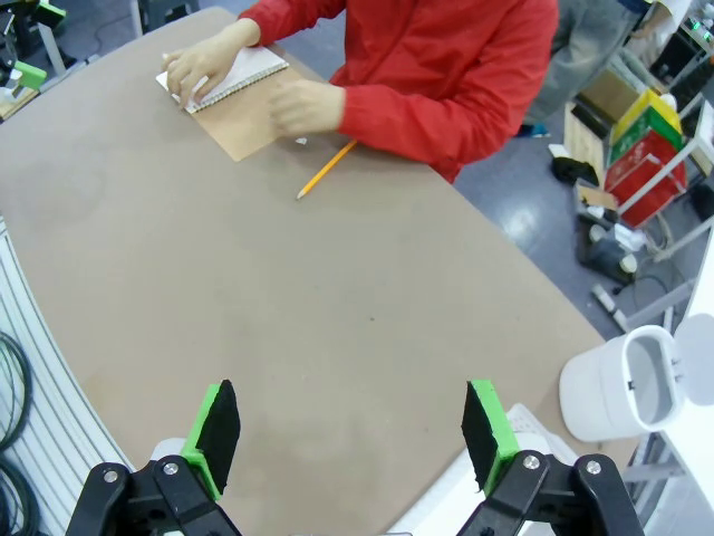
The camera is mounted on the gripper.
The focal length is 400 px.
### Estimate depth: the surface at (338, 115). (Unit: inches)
21.3 inches

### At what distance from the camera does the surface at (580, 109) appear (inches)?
88.5 inches

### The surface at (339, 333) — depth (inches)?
19.4 inches

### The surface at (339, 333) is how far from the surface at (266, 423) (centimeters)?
14.1 centimeters

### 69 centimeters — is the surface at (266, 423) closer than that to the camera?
yes

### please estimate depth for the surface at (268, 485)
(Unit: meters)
0.406 meters

